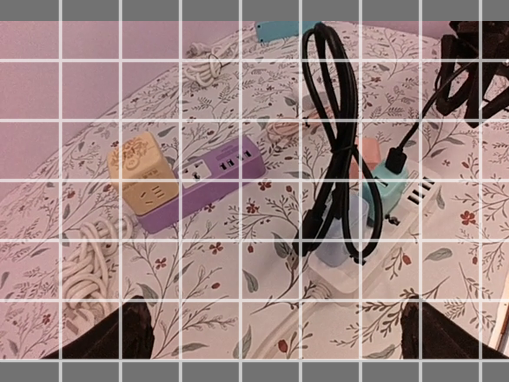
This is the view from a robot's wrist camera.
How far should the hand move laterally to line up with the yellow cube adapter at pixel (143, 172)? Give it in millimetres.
Left: 123 millimetres.
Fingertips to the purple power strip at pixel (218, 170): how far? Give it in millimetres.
About 243 millimetres.
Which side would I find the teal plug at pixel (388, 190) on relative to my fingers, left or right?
Right.
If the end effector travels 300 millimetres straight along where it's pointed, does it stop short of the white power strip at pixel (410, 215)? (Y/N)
N.
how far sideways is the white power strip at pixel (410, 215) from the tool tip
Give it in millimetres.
Right: 120 millimetres.
